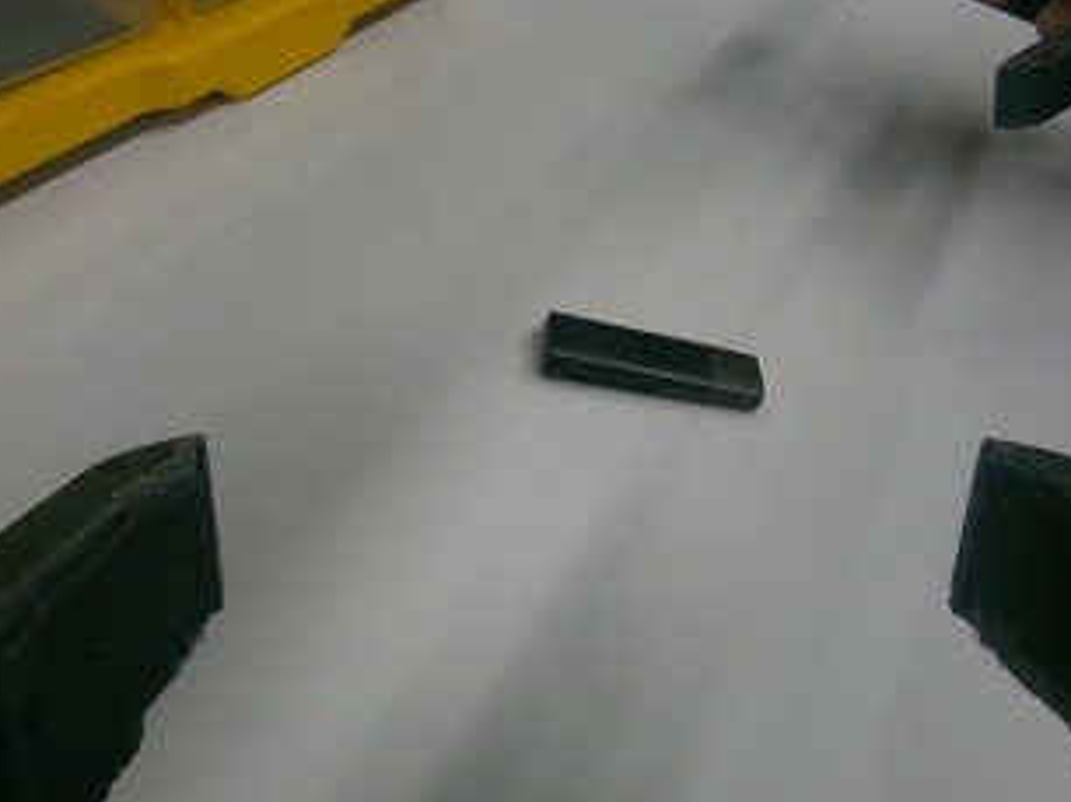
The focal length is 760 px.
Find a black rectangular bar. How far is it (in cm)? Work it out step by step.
Pixel: (596, 351)
Opposite edges: (542, 342), (759, 382)
Size in the image = sqrt((759 - 542)**2 + (382 - 342)**2) = 221 px
Actual size ~ 6.0 cm
Distance from the camera = focal length * actual size / size in the image = 760 * 6.0 / 221 = 20.6 cm
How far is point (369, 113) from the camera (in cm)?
25.7
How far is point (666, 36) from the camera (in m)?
0.336
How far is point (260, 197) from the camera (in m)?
0.221
